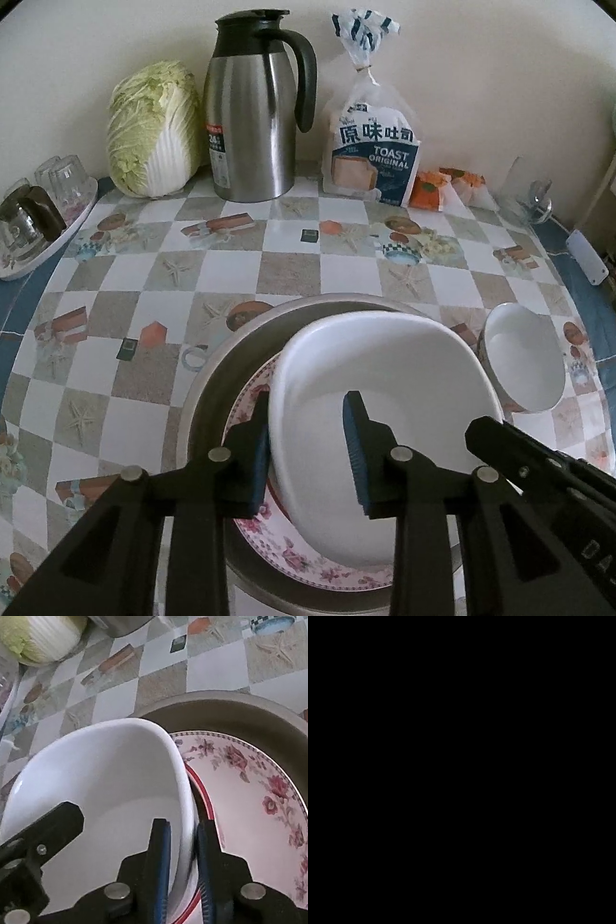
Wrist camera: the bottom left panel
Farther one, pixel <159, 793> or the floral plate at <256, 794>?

floral plate at <256, 794>

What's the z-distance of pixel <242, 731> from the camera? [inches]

8.0

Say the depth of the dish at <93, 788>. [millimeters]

185

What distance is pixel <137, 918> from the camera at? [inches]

3.0

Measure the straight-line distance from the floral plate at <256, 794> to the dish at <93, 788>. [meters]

0.101

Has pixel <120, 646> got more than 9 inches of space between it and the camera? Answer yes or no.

yes

